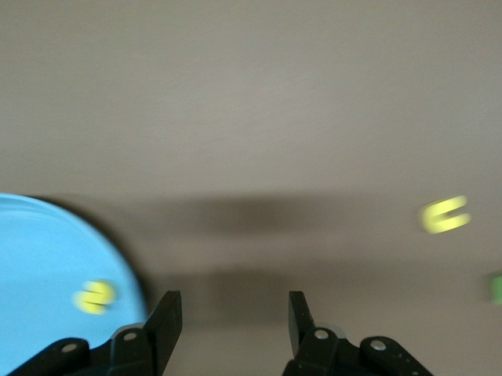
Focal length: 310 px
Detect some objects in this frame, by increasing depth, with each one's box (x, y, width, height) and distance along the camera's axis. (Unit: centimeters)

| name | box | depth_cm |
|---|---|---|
| yellow letter | [73, 280, 42, 34] | 22.4 |
| blue plate | [0, 193, 146, 181] | 22.9 |
| yellow letter | [421, 196, 50, 37] | 23.5 |

